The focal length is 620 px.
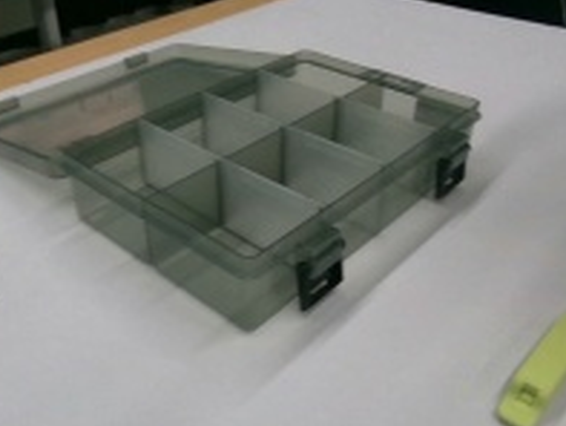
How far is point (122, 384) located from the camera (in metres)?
0.234

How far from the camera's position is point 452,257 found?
30.6 cm

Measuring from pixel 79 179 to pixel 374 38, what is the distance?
373mm

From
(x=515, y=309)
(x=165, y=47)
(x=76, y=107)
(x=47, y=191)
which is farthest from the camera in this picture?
(x=165, y=47)

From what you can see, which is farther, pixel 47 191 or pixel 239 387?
pixel 47 191

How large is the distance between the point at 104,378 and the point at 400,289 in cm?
13.4

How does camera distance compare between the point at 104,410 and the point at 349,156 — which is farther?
the point at 349,156

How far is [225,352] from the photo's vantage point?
250mm

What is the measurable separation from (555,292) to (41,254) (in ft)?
0.788

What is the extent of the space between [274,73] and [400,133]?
0.102 meters

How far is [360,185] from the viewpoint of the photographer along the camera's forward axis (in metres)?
0.281

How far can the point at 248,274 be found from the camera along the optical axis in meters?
0.237

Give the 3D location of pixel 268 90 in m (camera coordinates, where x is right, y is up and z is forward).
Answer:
(-0.010, 0.077, 0.390)

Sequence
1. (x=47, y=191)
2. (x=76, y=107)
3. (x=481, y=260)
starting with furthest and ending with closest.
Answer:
(x=76, y=107)
(x=47, y=191)
(x=481, y=260)

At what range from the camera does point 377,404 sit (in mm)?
232

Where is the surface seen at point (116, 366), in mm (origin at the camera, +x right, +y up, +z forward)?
(-65, -60, 241)

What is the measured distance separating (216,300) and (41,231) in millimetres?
110

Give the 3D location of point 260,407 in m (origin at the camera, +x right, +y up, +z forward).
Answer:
(-0.009, -0.071, 0.229)

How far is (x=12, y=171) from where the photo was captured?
1.183 ft

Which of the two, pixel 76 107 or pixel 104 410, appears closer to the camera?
pixel 104 410

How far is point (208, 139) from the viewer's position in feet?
1.224

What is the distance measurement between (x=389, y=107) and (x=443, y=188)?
7.7 cm

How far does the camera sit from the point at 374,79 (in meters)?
0.394
